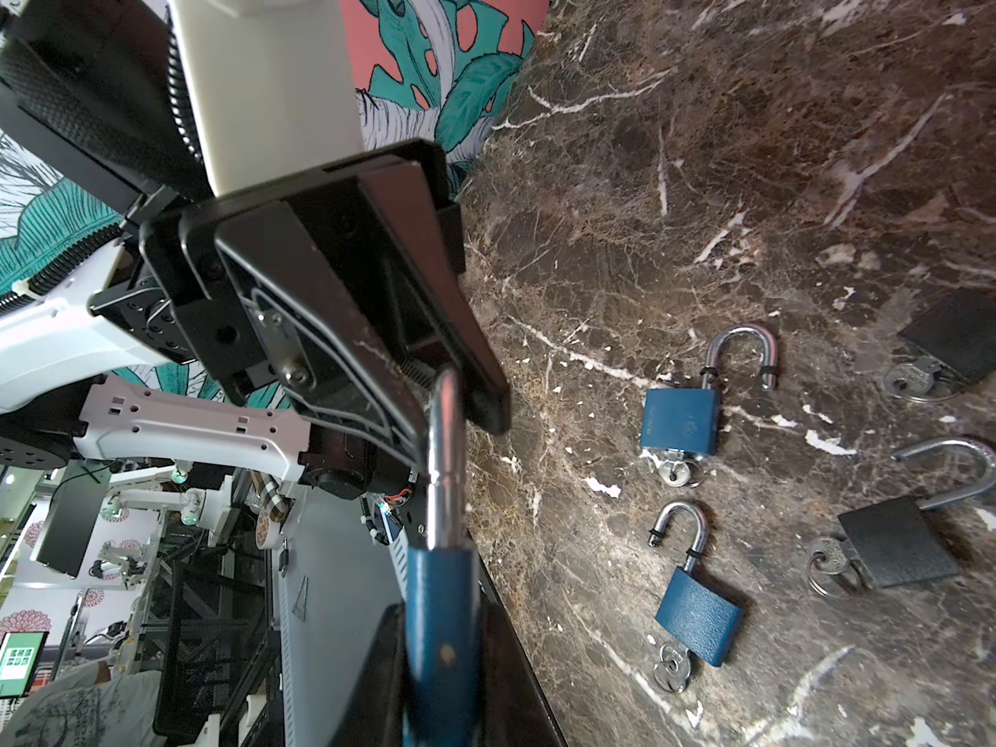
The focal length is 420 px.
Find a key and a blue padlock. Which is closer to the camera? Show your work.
Key: pixel (672, 668), depth: about 25.1 cm
Blue padlock: pixel (441, 582), depth: about 7.1 cm
Comparison: 7.1 < 25.1
Closer to the camera: blue padlock
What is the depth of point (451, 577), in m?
0.07
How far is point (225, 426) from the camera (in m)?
0.41
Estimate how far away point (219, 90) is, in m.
0.11
